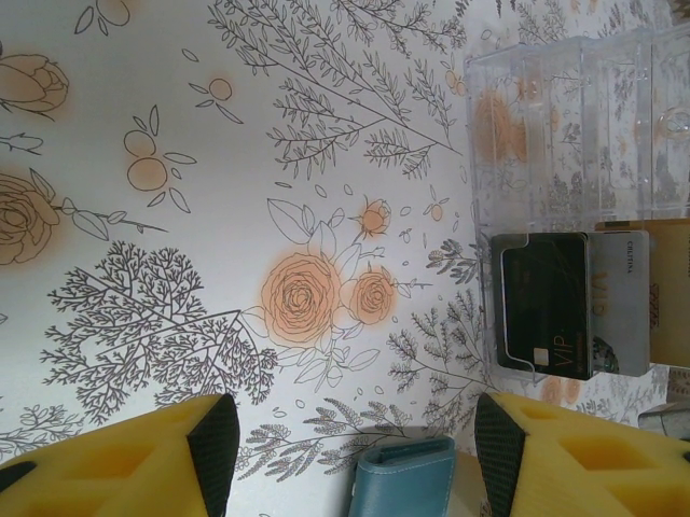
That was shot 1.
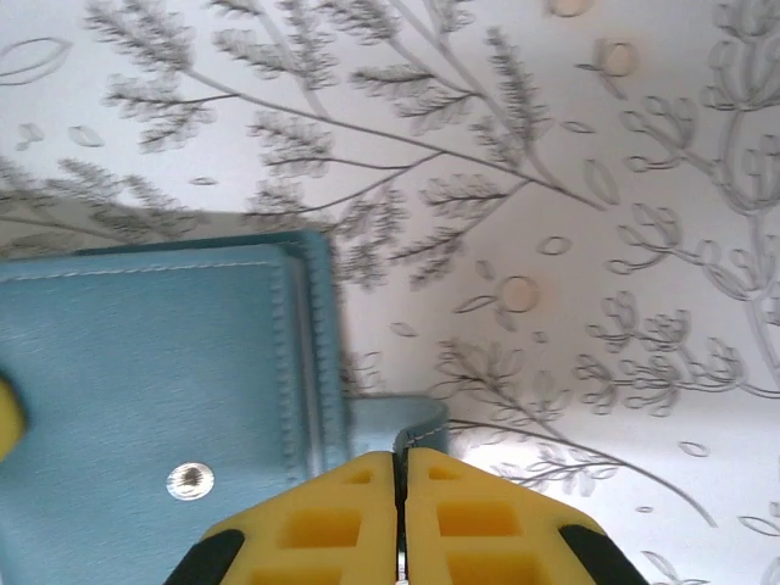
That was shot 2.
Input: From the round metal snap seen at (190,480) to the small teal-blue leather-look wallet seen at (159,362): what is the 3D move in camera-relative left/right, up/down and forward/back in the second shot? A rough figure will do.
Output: 5 millimetres left, then 28 millimetres up, then 4 millimetres back
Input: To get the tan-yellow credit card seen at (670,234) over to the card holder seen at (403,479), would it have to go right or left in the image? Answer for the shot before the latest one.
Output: left
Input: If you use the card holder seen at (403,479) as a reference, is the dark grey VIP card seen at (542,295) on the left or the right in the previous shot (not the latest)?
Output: right
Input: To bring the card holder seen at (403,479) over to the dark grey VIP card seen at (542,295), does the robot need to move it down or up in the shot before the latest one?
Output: up
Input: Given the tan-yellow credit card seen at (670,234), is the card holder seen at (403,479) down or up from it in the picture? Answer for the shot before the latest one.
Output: down
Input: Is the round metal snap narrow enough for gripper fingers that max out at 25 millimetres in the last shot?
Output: yes
